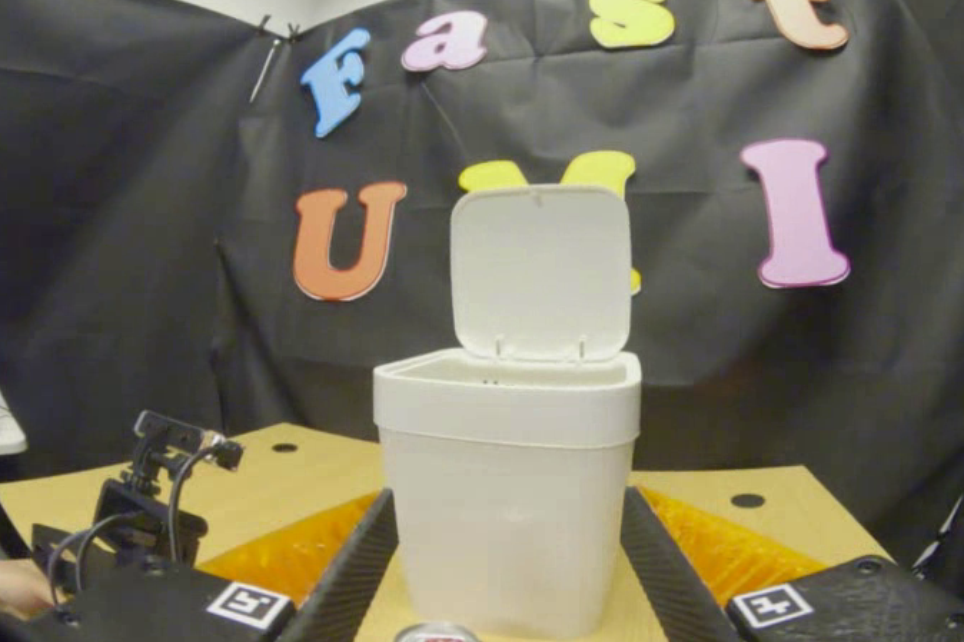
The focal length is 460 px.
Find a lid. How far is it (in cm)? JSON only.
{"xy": [539, 233], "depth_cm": 47.5}
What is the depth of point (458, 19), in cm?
96.5
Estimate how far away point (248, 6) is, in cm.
113.3
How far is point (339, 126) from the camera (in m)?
1.033
